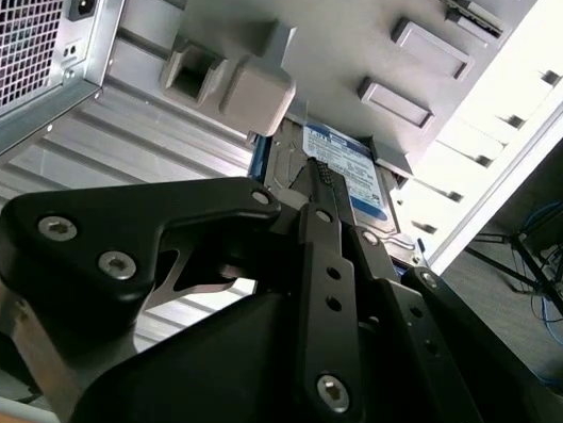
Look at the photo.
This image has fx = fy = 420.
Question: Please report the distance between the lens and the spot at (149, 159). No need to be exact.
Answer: 37 cm

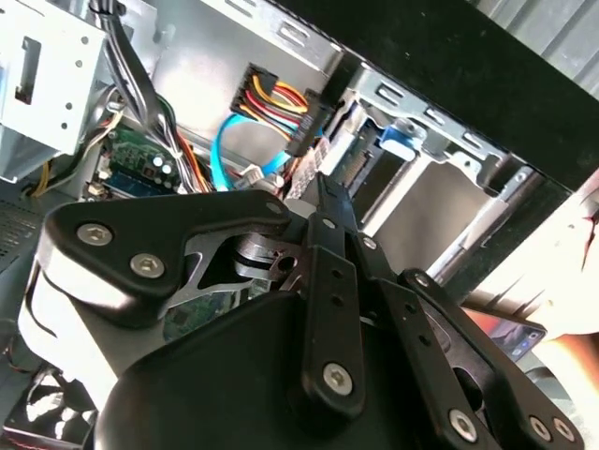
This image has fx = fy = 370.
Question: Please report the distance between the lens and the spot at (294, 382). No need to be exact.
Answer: 6 cm

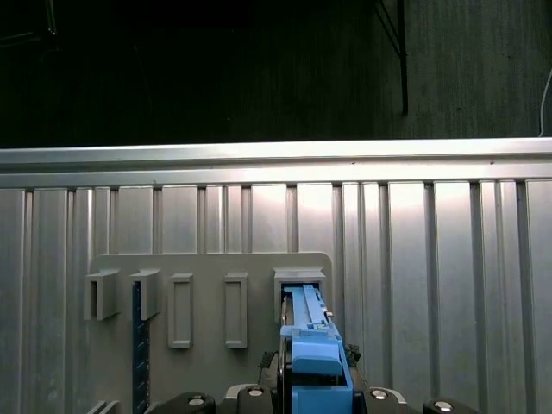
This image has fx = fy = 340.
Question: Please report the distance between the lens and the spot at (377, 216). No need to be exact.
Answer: 29 cm

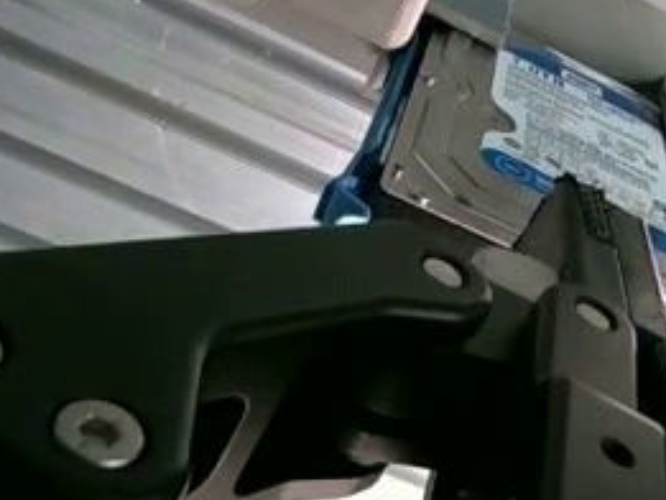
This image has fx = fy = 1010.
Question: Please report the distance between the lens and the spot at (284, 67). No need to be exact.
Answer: 38 cm

